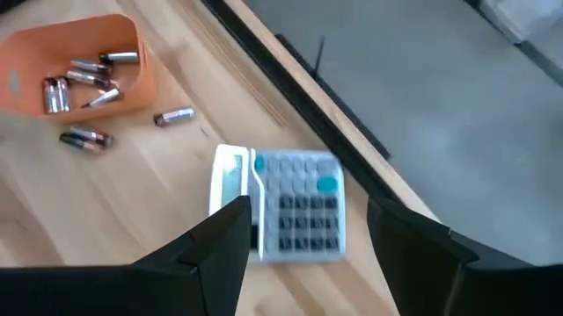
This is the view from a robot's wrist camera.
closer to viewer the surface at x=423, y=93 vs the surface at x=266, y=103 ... surface at x=266, y=103
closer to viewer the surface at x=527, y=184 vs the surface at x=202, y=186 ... surface at x=202, y=186
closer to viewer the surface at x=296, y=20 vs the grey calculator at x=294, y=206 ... grey calculator at x=294, y=206
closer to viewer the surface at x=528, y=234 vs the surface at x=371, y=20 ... surface at x=528, y=234
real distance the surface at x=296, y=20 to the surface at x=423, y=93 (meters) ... 0.7
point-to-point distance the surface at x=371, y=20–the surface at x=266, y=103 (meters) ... 1.3
